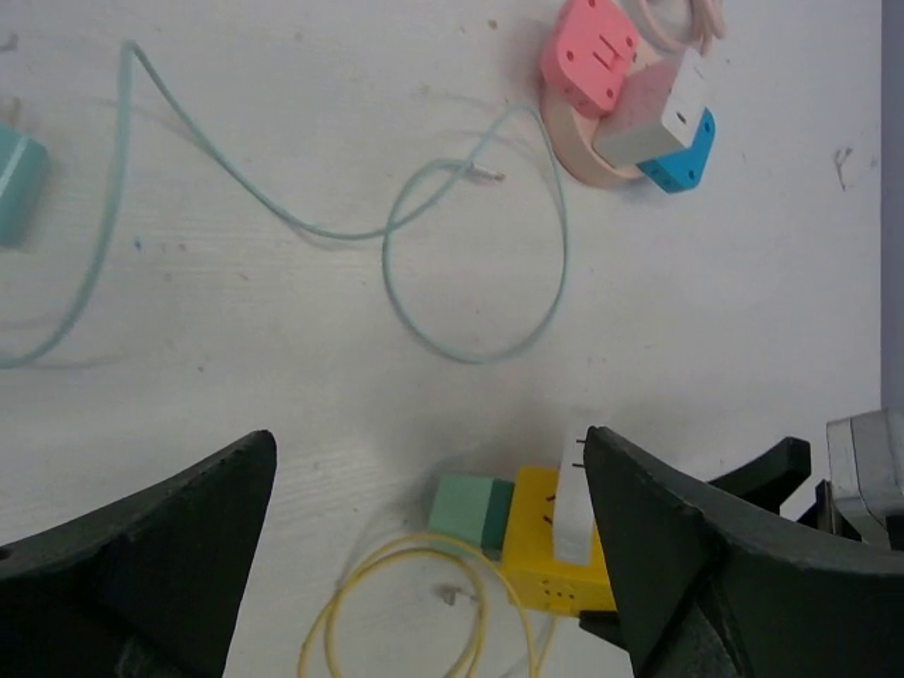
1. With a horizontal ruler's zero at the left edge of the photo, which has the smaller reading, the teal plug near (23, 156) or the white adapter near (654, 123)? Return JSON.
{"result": "the teal plug"}
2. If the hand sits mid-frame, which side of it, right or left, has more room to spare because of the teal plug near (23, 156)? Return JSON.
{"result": "right"}
